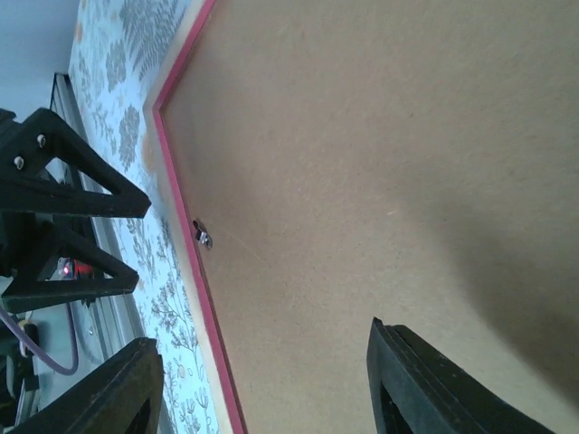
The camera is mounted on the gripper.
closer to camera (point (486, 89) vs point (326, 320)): Point (486, 89)
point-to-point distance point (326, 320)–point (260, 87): 10.9 centimeters
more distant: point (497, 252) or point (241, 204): Point (241, 204)
